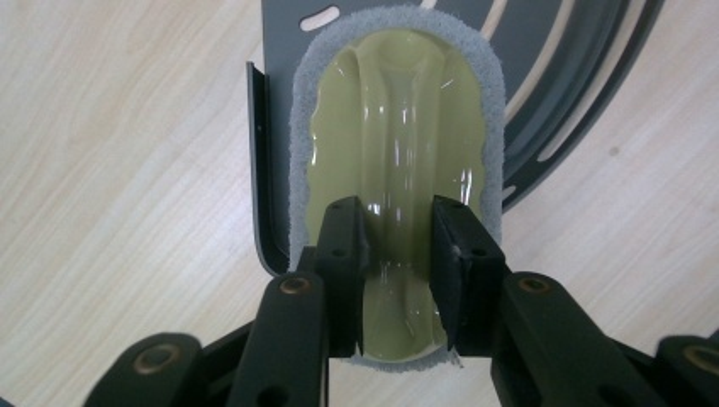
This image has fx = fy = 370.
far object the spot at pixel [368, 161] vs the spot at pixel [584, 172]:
The spot at pixel [584, 172].
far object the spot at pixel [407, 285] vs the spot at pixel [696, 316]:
The spot at pixel [696, 316].
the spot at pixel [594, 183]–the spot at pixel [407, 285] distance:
0.209 m.
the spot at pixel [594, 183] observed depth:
0.246 m.
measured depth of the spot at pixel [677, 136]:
0.242 m.
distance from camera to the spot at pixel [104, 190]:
0.237 m.
